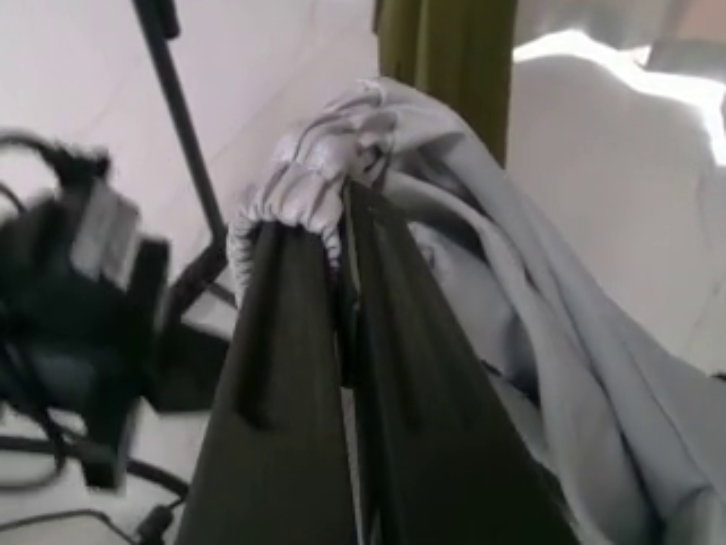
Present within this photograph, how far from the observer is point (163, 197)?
4.180ft

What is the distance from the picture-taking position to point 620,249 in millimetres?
1192

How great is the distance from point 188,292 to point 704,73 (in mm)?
945

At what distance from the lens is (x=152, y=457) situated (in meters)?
1.032

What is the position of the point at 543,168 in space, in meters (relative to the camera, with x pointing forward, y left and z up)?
(1.284, -0.298, 0.178)

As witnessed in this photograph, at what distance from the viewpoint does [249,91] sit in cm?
140.4

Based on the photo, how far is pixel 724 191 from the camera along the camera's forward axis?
4.090 ft

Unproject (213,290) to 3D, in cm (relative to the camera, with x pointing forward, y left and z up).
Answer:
(116.6, 24.2, -2.8)

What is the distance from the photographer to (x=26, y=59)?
58.56 inches

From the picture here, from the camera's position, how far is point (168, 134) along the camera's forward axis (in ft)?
4.423

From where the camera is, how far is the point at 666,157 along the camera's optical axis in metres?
1.288

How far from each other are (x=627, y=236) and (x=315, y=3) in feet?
2.614

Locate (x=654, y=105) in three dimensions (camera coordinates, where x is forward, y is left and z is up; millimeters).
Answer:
(1354, -506, 297)

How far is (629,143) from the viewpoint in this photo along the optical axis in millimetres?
1306
